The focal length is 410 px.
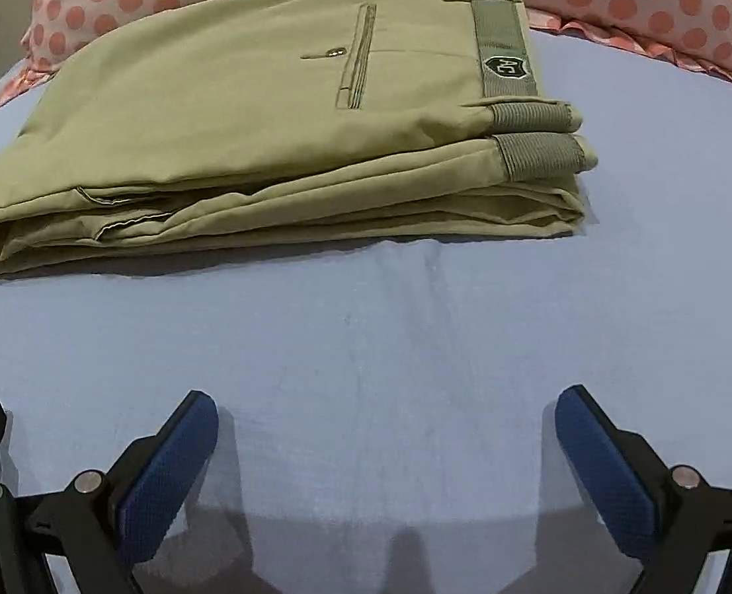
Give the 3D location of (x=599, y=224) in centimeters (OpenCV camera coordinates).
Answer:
(9.7, -2.9, 14.9)

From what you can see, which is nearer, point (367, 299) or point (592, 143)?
point (367, 299)

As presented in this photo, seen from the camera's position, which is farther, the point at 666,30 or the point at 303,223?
the point at 666,30

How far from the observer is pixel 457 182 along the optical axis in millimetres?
130

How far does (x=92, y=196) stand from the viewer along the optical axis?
0.126m

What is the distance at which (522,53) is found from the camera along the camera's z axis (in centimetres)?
18.9

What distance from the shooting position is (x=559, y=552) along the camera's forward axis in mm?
88

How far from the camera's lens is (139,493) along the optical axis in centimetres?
6.7

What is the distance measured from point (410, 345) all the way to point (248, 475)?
6.3cm

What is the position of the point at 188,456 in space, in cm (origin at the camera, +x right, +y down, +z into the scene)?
(-4.6, 4.1, 9.2)

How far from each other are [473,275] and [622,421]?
0.072 m

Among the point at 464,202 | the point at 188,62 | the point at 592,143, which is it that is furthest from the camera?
the point at 188,62

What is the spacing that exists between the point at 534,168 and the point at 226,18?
237 millimetres

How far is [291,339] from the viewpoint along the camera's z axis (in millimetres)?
129

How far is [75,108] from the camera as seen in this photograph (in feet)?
0.646

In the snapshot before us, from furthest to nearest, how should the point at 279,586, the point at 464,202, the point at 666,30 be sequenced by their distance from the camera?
1. the point at 666,30
2. the point at 464,202
3. the point at 279,586

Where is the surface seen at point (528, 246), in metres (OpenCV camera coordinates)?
(0.061, -0.019, 0.144)

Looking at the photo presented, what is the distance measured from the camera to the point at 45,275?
15.2cm

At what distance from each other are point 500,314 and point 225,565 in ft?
0.380

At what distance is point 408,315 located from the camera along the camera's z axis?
131 mm

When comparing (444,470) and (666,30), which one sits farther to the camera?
(666,30)

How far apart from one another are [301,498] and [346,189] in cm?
9.6

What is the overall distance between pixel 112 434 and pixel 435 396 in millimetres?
108
